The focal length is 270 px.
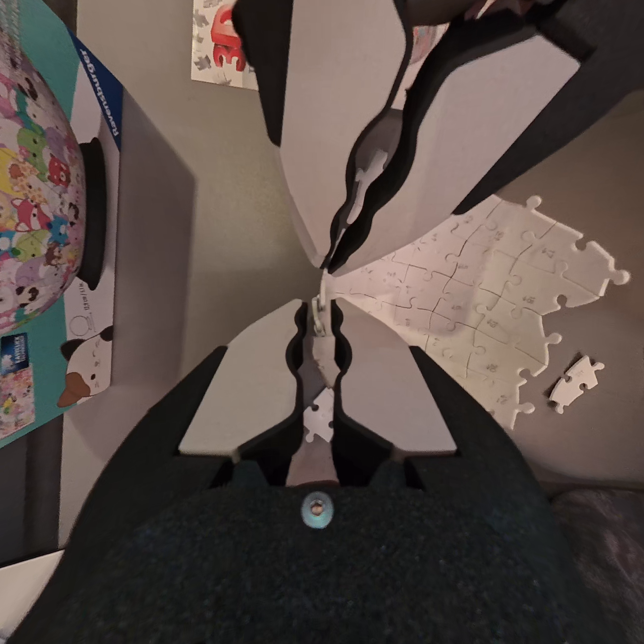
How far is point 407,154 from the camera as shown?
0.078 meters

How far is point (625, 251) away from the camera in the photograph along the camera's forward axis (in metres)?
0.189

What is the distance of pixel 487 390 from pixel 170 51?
26.8cm

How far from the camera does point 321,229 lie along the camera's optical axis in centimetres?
10.2

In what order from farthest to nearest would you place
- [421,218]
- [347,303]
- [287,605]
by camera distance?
[347,303] → [421,218] → [287,605]

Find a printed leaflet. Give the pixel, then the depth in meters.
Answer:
(216, 42), 0.159 meters

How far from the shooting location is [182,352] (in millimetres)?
188

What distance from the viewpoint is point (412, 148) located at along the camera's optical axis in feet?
0.245

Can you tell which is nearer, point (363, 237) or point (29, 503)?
point (363, 237)

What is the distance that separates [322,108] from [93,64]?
155 millimetres

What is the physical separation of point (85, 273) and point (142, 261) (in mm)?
32

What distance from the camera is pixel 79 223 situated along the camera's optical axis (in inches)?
5.67

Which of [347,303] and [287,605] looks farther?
[347,303]

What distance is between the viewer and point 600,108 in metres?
0.063

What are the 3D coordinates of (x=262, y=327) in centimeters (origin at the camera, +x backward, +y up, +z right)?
(-10.4, -0.2, -2.3)

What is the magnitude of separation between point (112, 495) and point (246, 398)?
1.29 inches

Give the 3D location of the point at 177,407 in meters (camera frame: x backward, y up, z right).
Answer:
(-0.073, -0.023, -0.039)

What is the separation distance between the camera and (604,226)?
18.5 centimetres
